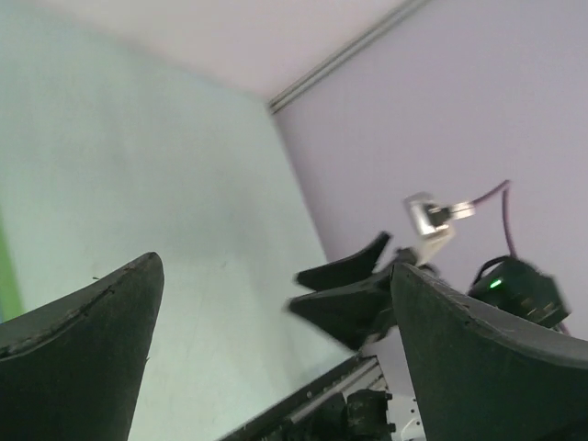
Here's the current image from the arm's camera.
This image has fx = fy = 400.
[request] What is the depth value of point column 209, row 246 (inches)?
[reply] 26.9in
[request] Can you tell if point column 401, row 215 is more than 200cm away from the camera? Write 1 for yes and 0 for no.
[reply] 0
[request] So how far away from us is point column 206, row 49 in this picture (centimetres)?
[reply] 83.4cm
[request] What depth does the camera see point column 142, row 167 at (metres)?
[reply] 0.634m
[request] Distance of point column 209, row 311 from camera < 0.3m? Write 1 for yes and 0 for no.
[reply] 0
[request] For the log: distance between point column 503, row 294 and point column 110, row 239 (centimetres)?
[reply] 47.5cm
